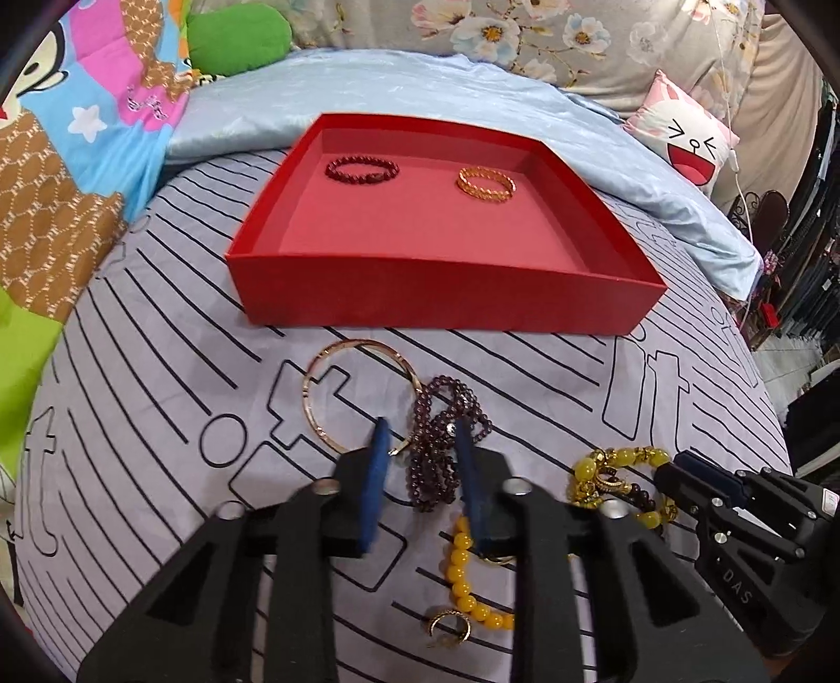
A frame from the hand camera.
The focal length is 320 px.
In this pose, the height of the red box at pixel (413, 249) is 0.05 metres.
